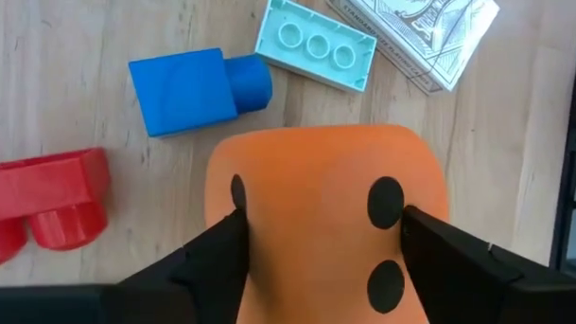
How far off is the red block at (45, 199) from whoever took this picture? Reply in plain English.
Around 11.5 cm.
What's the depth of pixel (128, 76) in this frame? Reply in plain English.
I'd say 14.1 cm.
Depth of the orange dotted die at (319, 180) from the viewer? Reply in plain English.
I'd say 8.6 cm.
